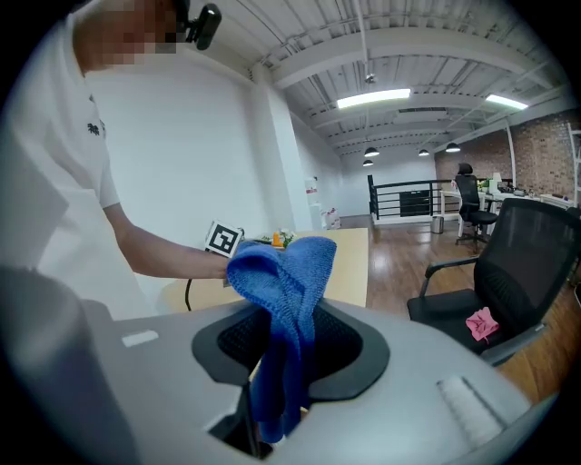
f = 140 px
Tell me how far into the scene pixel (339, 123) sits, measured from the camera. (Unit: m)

3.330 metres

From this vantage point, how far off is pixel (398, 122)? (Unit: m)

2.673 metres

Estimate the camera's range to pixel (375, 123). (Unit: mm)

3321 millimetres

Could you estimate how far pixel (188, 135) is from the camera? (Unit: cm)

75.9 centimetres

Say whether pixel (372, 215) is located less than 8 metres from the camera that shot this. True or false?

true

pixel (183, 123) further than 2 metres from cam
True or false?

false

